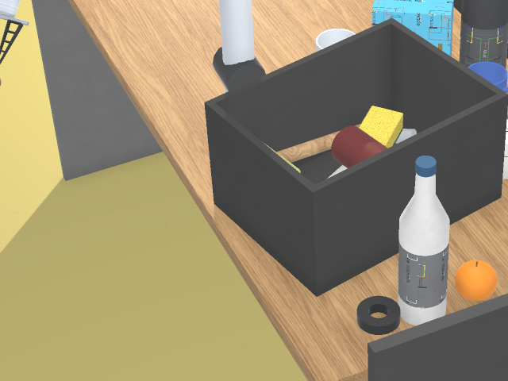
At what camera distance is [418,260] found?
2.17 m

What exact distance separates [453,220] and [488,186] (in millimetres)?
84

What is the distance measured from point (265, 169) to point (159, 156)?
1629 mm

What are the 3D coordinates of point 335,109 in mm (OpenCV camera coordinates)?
(145, -145, 2554)

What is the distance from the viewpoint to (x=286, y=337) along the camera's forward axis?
225.5 cm

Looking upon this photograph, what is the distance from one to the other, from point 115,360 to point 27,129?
95.8 cm

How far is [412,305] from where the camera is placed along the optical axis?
2.23 m

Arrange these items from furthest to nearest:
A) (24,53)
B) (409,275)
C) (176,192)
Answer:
1. (24,53)
2. (176,192)
3. (409,275)

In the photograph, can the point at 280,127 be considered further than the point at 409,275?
Yes

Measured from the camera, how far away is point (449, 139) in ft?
7.58

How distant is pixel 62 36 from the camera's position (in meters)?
3.56

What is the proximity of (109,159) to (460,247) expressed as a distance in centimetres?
164.0

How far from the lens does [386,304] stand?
89.34 inches

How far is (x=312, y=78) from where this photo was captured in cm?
247.8

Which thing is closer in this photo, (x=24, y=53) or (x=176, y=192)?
(x=176, y=192)

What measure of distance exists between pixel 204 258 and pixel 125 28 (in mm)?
795

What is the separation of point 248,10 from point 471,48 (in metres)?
0.44

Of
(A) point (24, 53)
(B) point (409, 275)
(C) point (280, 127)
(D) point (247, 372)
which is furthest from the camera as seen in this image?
(A) point (24, 53)

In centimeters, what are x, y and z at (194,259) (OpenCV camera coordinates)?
(-14.9, 17.1, 356.2)

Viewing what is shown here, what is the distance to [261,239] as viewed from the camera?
2.41 meters

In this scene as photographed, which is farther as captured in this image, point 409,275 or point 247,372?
point 247,372

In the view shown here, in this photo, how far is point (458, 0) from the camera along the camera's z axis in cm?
343.8

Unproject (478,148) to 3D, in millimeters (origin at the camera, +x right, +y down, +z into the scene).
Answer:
(371, -70, 2370)
